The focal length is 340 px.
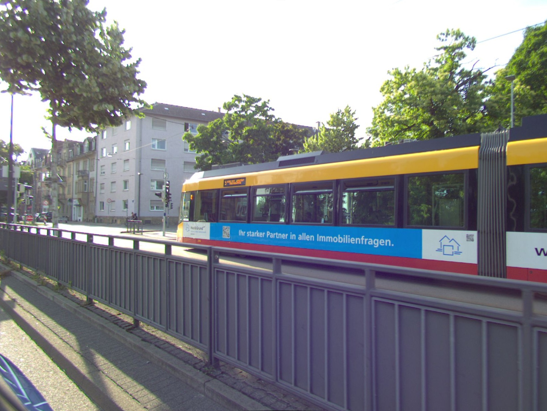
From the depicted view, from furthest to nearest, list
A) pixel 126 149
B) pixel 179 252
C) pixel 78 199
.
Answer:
pixel 78 199 → pixel 126 149 → pixel 179 252

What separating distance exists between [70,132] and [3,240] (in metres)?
3.32

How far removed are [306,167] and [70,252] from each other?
6590 millimetres

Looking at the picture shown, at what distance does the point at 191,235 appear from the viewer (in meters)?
14.2

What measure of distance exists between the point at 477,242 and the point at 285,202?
536cm

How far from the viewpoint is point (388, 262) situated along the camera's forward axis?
806 cm

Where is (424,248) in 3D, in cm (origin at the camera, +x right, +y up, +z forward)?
(337, -94, 754)

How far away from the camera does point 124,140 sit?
51170 mm

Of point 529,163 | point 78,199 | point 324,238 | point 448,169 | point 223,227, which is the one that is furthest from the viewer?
point 78,199

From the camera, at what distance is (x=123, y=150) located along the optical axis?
51362 millimetres

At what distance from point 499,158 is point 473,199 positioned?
3.02 ft

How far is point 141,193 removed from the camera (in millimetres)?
48627

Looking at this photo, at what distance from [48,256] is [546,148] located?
9.14 meters

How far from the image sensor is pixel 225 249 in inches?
491

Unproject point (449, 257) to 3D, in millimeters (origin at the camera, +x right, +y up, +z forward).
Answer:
(3740, -1075, 7167)

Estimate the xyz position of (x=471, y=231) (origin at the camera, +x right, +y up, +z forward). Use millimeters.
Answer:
(4069, -506, 6878)

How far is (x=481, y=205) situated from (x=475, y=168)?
29.6 inches

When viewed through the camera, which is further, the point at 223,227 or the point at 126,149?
the point at 126,149

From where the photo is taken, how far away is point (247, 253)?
11647 mm

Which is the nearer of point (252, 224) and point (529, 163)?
point (529, 163)

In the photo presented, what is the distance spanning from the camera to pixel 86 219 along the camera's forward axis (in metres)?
60.7

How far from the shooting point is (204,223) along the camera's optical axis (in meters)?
13.4

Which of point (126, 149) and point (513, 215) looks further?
point (126, 149)
